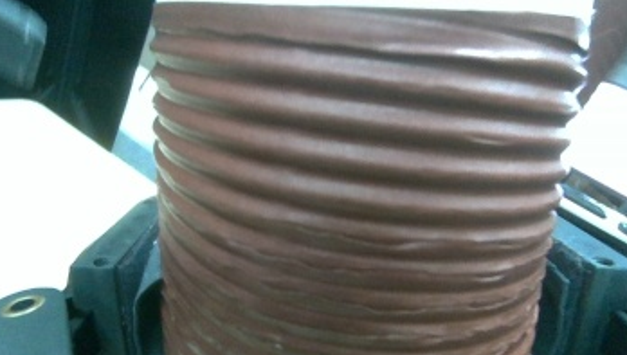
### Is distance camera to the ribbed cup at (364,211) smaller than 3 cm?
no

### Please determine how far apart the spot at (613,137) and the spot at (618,152) are. No need to be exact. Tell me briefly.
Approximately 6 cm.

### How far off is the ribbed cup at (364,211) from the spot at (496,145)? No need to be exact. Answer in a sentence.
The distance is about 2 cm.

